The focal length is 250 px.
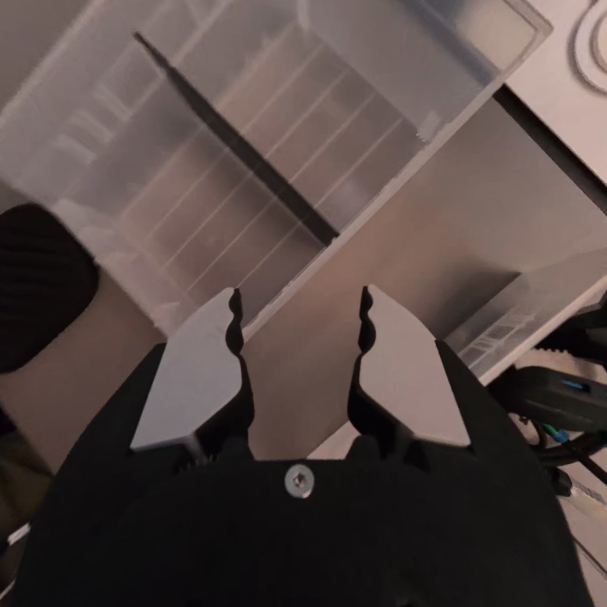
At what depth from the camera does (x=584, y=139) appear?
215 millimetres

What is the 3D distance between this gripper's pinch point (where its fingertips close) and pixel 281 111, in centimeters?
20.5

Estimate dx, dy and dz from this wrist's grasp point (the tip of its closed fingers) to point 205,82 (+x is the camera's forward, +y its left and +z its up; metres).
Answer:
(0.089, 0.089, 0.195)

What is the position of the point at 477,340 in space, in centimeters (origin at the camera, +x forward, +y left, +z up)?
(18.5, -12.6, -2.6)

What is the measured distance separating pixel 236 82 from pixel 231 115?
0.03 metres

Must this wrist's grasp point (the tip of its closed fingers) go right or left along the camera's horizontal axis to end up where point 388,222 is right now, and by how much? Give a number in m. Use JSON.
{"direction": "right", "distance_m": 0.080}

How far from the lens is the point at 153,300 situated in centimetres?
22.5

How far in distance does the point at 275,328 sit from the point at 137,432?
189 millimetres

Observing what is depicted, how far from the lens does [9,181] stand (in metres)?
0.19

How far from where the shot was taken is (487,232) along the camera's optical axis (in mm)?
229

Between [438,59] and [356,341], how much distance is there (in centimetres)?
26.6

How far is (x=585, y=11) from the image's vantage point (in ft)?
0.70

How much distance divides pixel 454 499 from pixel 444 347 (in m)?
0.05

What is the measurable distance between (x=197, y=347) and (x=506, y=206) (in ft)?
0.91

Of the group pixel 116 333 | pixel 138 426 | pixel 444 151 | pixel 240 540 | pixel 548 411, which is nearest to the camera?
pixel 240 540

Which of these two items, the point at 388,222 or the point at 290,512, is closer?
the point at 290,512

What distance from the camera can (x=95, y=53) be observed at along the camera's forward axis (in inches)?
6.65

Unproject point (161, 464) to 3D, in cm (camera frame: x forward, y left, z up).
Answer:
(5.7, 3.2, -3.6)

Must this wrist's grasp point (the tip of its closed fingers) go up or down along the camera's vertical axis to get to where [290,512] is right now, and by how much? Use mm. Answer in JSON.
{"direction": "down", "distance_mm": 45}

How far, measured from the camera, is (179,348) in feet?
0.29

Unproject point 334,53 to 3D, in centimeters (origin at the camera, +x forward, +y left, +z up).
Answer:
(23.9, -2.9, 23.5)

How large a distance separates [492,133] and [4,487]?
612 mm

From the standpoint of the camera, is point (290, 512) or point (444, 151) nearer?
point (290, 512)

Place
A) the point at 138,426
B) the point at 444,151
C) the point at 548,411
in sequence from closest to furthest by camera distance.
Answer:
the point at 138,426
the point at 548,411
the point at 444,151

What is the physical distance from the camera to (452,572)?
3.9 centimetres

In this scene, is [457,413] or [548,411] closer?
[457,413]

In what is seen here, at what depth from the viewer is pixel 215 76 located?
0.23 metres
